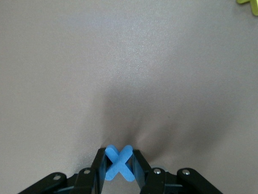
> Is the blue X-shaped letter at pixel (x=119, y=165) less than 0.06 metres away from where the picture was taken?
Nope
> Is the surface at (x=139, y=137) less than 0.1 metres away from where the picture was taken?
Nope
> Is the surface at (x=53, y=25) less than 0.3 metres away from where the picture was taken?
Yep
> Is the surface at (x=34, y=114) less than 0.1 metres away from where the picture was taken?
Nope
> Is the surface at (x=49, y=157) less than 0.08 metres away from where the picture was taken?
Nope
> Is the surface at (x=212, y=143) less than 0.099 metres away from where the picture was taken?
Nope
